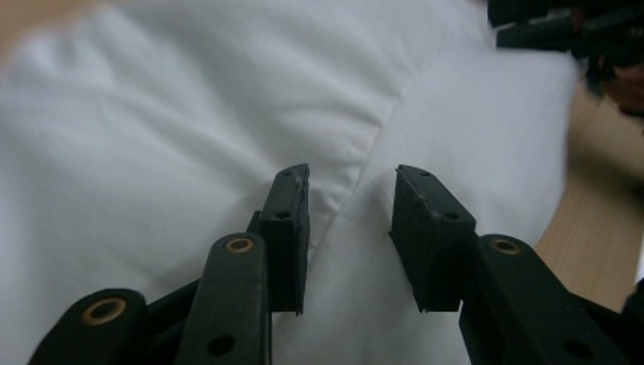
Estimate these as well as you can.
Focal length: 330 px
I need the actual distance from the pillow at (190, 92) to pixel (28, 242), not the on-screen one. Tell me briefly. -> Approximately 0.079 m.
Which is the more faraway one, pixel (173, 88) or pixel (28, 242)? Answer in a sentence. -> Pixel (173, 88), it's more distant.
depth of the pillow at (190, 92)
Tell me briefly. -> Roughly 0.143 m.
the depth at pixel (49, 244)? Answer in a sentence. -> That's 0.108 m.
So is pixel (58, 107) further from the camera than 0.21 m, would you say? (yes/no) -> no
